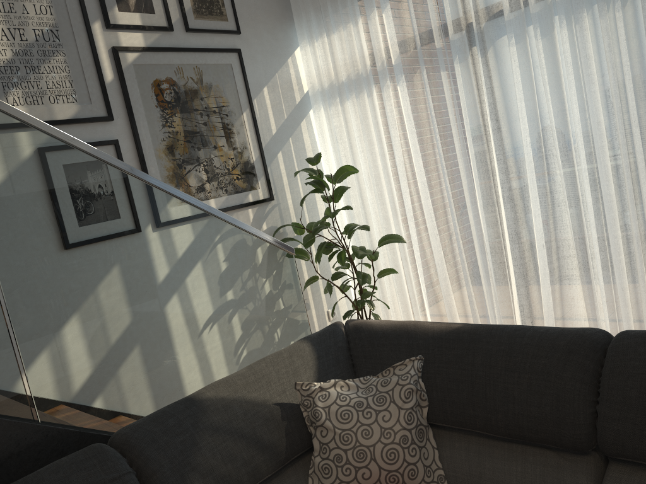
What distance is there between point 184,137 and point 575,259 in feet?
7.50

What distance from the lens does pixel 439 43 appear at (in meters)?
3.14

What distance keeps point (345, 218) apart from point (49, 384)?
2.66 metres

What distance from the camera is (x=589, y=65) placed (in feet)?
8.81

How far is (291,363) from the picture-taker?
1.83m

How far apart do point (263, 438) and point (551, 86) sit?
2.22m

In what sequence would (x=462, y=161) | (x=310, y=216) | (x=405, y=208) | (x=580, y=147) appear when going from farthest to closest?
(x=310, y=216) → (x=405, y=208) → (x=462, y=161) → (x=580, y=147)

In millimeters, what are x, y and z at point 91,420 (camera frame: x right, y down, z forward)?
(-675, 520, 1632)

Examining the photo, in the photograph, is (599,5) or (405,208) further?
(405,208)

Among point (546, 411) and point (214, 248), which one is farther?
point (214, 248)

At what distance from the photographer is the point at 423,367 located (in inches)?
67.5

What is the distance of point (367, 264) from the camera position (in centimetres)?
377

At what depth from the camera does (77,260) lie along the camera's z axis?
1636 millimetres

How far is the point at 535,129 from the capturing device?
292cm

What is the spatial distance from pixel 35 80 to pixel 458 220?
94.6 inches

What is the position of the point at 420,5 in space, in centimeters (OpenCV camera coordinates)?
(57, -138, 326)

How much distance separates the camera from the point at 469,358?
1632 mm

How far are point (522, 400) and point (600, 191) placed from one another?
5.90 feet

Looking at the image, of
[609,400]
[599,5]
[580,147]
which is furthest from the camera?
[580,147]

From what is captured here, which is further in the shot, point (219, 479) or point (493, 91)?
point (493, 91)

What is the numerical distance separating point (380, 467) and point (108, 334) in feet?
2.90

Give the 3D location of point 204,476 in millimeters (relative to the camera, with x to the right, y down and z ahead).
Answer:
(-306, 604, 1438)

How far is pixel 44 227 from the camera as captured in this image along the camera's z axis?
158 cm
